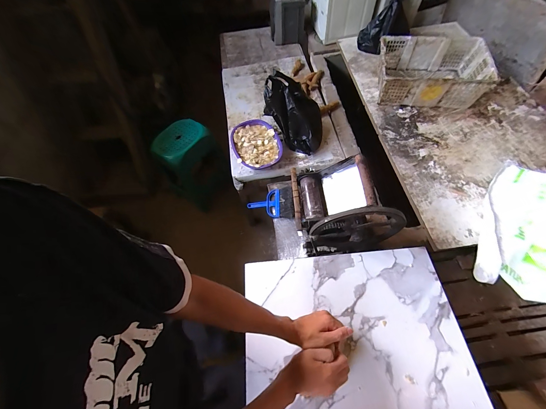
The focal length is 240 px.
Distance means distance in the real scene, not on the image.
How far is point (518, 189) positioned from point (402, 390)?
774 mm

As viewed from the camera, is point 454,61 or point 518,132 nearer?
point 518,132

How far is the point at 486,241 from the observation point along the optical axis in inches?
32.02

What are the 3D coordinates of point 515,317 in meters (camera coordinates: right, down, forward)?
(0.900, 0.420, 0.871)

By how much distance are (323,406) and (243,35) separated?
213.6 cm

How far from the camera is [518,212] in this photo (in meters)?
0.788

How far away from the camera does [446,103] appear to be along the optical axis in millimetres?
1149

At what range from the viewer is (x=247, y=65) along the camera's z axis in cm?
154.7

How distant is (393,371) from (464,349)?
0.170 metres

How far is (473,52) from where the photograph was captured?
119.9 centimetres

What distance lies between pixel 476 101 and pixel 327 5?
0.999 metres

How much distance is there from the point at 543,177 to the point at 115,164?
2.207 meters

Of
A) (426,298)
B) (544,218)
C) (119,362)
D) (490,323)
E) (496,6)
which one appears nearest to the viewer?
(119,362)

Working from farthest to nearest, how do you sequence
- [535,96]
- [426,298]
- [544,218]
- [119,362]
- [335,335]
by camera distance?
[535,96] → [544,218] → [426,298] → [335,335] → [119,362]

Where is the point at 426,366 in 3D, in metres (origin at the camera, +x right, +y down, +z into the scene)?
(0.332, 0.351, 0.509)

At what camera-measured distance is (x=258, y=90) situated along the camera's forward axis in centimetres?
139.5

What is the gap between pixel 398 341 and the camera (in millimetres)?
536

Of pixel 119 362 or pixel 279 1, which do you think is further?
pixel 279 1

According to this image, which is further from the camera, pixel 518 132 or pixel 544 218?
pixel 518 132

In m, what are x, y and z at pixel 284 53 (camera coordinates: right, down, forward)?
(0.077, -1.034, 1.610)

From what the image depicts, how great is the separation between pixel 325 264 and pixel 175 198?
1.392 meters

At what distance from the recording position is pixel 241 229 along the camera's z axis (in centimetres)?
164.1

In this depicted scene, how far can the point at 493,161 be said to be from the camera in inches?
39.63
